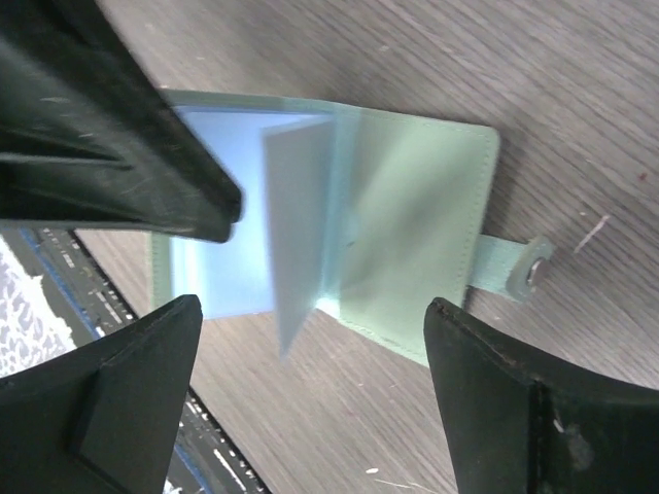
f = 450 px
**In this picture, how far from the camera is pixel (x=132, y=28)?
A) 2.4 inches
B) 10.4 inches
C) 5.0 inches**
B) 10.4 inches

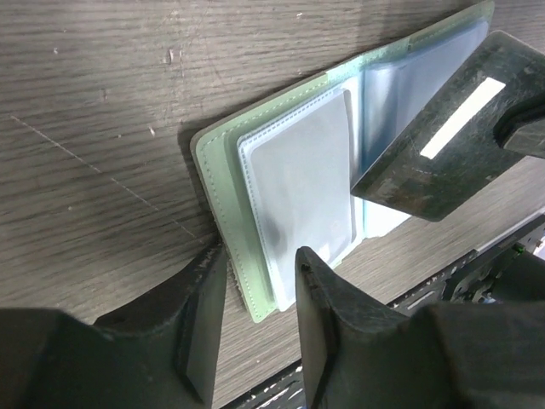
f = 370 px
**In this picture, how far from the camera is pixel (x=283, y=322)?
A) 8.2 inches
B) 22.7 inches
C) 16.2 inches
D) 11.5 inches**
A) 8.2 inches

